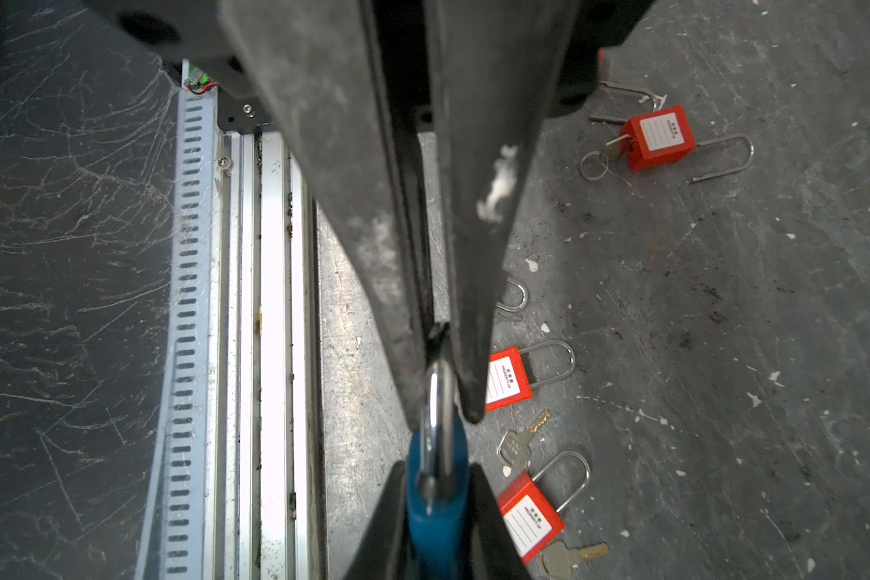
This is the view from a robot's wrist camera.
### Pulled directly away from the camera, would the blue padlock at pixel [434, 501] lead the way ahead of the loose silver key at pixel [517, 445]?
No

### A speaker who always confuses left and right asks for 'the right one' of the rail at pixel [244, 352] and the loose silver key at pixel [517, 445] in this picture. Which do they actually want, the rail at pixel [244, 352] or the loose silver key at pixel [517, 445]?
The rail

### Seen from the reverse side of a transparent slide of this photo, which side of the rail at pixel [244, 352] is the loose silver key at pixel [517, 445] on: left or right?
Left

